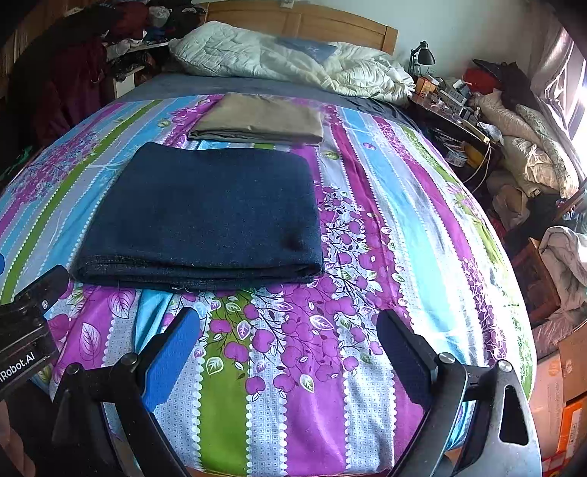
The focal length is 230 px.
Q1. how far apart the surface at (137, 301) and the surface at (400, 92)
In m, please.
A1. ~1.442 m.

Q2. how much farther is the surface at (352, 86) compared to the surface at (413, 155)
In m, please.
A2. ~0.349 m.

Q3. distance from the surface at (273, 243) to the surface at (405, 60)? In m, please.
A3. ~1.839 m.

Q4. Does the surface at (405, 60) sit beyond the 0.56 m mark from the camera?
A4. Yes.

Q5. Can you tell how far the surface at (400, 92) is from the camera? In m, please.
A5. ~1.030 m.

